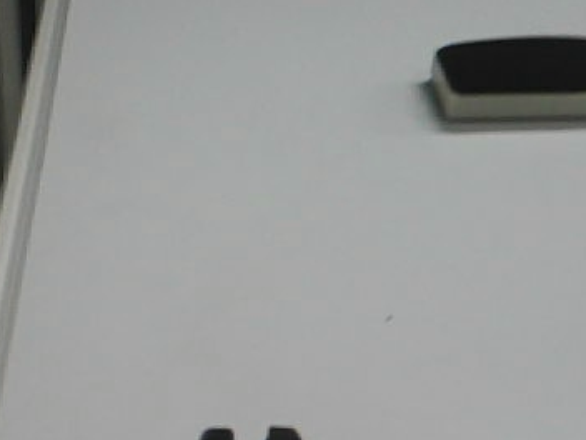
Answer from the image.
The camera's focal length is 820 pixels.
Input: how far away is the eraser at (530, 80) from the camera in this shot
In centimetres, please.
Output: 50.9 cm.
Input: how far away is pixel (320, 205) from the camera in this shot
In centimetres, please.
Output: 44.8 cm.
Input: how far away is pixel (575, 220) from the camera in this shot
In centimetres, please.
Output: 45.4 cm.
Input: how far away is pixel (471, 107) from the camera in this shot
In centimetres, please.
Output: 50.4 cm.
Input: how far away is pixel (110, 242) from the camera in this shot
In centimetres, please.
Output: 41.5 cm.
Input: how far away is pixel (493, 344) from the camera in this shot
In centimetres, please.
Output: 38.5 cm.
